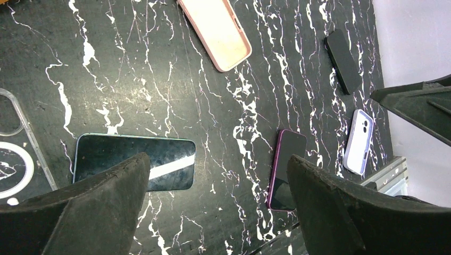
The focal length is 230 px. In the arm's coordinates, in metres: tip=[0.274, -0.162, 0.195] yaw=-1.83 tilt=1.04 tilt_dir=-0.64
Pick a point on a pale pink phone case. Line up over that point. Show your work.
Pale pink phone case: at (210, 13)
Spot straight below the gripper: (145, 149)
Error right in the image ~ 0.090 m
Error up in the image ~ 0.206 m
Image right, in the arm's axes = (cos(yaw), sin(yaw)) = (cos(-1.83), sin(-1.83)) = (-0.256, -0.967)
Image up, in the arm's axes = (-sin(yaw), cos(yaw)) = (0.967, -0.256)
Move = error right * image right + error up * image up = 0.090 * (-0.256, -0.967) + 0.206 * (0.967, -0.256) = (0.176, -0.140) m
Goal = tip + move = (0.274, -0.162) + (0.176, -0.140) = (0.450, -0.302) m
Distance to move = sqrt(0.176**2 + (-0.140)**2) = 0.225 m
Lined up before moving (within 0.02 m)? 0.225 >= 0.02, so no
